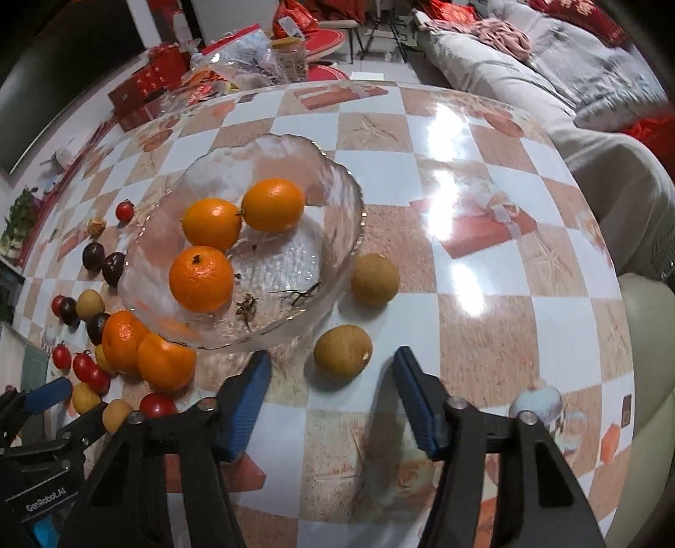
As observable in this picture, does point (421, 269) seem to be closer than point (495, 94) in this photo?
Yes

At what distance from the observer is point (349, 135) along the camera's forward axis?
199 millimetres

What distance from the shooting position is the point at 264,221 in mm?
137

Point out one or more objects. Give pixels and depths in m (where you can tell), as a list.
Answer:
- tan longan (343, 351): 0.107 m
- sofa (549, 84)
- glass bowl (338, 177)

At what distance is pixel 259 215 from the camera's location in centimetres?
13.4

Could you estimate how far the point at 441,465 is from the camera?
98 millimetres

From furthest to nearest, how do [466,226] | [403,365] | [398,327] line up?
[466,226], [398,327], [403,365]

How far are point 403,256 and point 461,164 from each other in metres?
0.111

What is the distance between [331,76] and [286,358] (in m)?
0.953

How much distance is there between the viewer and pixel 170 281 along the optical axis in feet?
0.392

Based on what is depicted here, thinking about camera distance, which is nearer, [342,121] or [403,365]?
[403,365]

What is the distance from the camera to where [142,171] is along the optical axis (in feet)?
0.737

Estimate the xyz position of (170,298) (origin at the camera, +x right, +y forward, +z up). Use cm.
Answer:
(-9.0, 12.5, -0.6)

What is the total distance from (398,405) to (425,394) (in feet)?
0.152

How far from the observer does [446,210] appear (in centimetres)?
15.9

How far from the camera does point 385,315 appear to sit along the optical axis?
0.440ft

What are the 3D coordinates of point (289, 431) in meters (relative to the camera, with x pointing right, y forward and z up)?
(-0.021, 0.114, -0.071)

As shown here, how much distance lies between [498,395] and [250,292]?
0.150 meters
